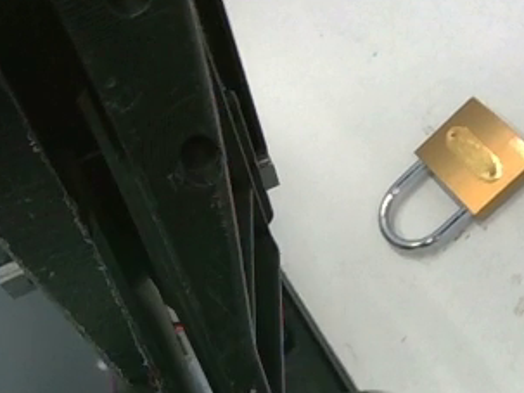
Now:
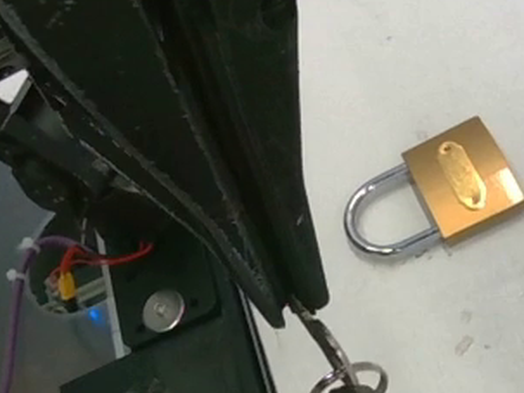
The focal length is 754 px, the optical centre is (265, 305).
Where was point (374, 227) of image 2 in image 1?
[408, 225]
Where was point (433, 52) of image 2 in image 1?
[418, 54]
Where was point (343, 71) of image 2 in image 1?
[343, 96]
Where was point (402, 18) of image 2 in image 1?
[381, 33]
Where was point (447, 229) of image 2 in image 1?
[474, 206]
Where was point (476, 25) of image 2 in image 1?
[449, 17]
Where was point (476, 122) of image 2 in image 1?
[473, 102]
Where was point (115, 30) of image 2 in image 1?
moved
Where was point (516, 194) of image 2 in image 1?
out of view
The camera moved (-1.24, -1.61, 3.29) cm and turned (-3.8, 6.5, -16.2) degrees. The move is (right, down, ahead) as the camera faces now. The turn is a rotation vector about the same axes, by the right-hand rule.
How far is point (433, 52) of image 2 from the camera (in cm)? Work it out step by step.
Match in image 1: (418, 54)
Lens distortion: small
Without the rotation = (418, 54) rotated by (3.8, -6.5, 16.2) degrees = (405, 45)
Disparity in x = 405 - 433 = -28 px
Pixels from centre = 405 - 265 = 140 px
Depth = (focal length * move right - pixels from centre * move ahead) / disparity = (754 * (-1.24) - 140 * 3.29) / (-28) = (-934.96 - 460.6) / (-28) = -1395.56 / (-28) = 49.8 cm
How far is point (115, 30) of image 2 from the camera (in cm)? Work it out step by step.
Match in image 1: it moved, so can't triangulate
Depth: about 11.9 cm
